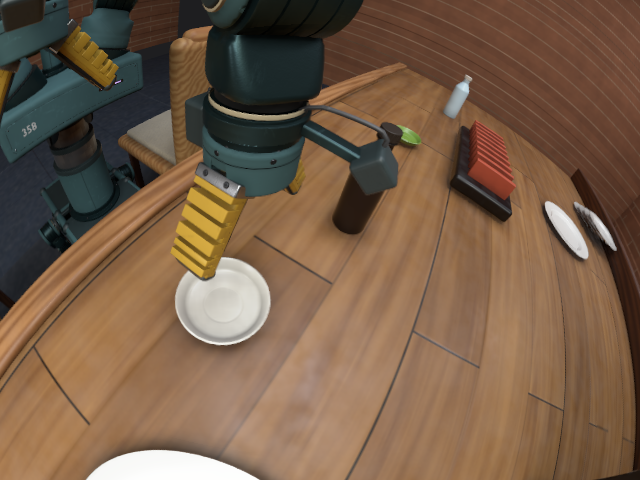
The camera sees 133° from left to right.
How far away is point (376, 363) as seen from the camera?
1.020ft

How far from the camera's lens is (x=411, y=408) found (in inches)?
11.07

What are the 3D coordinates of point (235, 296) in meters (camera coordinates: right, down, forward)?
(-0.101, 0.068, 0.315)

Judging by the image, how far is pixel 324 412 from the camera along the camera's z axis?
26.1cm

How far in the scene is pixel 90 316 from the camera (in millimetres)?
246

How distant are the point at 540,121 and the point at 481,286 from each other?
2.85 meters

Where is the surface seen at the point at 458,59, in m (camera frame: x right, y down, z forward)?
(1.387, -1.807, 2.098)

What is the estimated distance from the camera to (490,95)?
2.16 metres

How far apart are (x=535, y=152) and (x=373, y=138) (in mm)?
1307

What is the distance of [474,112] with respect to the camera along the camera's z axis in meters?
1.23

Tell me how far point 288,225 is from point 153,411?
1.020ft

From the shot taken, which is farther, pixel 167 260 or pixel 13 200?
pixel 13 200

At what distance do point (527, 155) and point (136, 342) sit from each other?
1.64m

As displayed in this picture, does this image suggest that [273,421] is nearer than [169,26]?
Yes

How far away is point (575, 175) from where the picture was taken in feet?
3.92

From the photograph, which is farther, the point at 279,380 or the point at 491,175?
the point at 491,175

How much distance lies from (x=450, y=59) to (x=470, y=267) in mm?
2720

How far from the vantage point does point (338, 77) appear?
2849 millimetres

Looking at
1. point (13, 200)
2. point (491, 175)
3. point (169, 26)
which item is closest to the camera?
point (491, 175)

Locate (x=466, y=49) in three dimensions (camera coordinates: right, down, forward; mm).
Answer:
(1445, -1879, 1987)

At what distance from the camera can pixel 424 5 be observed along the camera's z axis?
1.87 m

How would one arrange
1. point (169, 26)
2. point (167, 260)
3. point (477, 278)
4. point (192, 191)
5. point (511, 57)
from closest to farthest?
point (192, 191), point (167, 260), point (477, 278), point (511, 57), point (169, 26)

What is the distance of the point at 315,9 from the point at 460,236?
509 mm
